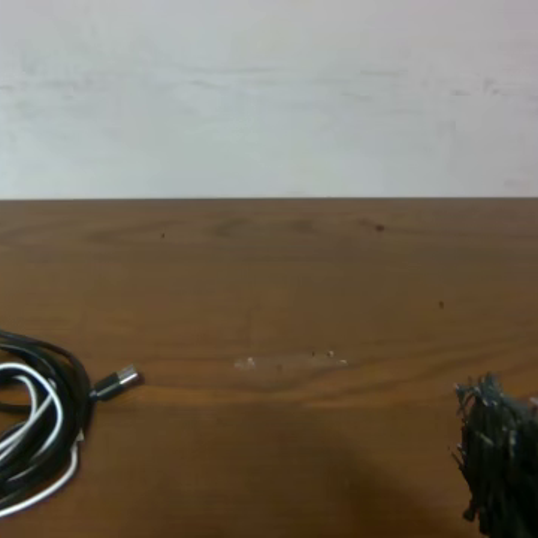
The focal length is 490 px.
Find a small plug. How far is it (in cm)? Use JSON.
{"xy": [121, 380], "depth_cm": 32.9}
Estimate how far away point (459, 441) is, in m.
0.291
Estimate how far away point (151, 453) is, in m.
0.292
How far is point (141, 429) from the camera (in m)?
0.306
